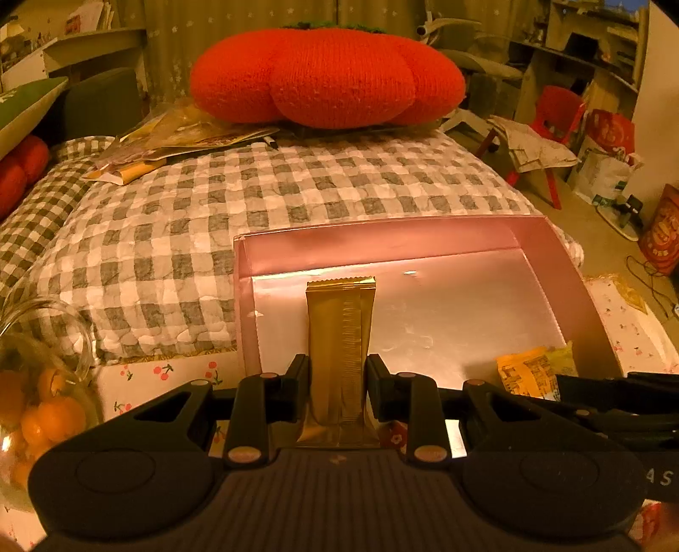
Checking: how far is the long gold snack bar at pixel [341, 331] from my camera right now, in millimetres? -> 128 mm
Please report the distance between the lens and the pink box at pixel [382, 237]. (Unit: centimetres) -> 21.3 cm
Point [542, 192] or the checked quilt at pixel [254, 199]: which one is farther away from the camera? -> Point [542, 192]
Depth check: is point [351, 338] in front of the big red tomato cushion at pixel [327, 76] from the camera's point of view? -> Yes
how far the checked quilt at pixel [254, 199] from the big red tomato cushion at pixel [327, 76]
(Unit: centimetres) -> 13.2 cm
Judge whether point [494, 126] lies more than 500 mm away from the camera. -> Yes
